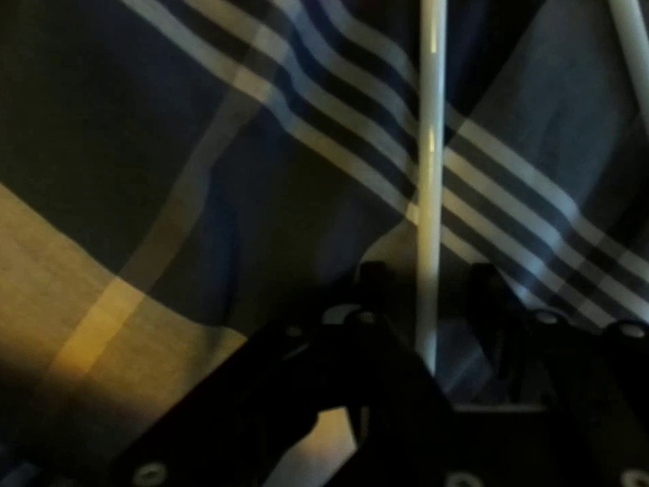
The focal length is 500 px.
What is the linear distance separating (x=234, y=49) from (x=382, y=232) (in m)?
0.066

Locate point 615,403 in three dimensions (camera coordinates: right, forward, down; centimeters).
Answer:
(5.2, 8.7, 2.9)

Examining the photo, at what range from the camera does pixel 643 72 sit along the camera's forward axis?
0.482ft

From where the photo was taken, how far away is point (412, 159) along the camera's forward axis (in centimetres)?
14.9

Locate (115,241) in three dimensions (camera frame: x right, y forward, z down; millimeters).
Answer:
(-56, 135, -1)

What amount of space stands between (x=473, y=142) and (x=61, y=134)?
4.48 inches

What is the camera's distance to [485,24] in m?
0.141

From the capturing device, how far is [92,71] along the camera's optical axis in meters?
0.123

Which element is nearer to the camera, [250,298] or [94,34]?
[94,34]

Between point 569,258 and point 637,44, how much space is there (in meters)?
0.067

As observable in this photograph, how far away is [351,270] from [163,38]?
81mm

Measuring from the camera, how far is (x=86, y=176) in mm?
129

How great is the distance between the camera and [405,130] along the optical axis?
146 mm

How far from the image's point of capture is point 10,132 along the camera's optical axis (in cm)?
12.5

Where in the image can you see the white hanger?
(430, 169)

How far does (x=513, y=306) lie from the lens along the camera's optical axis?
0.441 ft

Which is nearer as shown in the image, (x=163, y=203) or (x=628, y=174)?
(x=163, y=203)
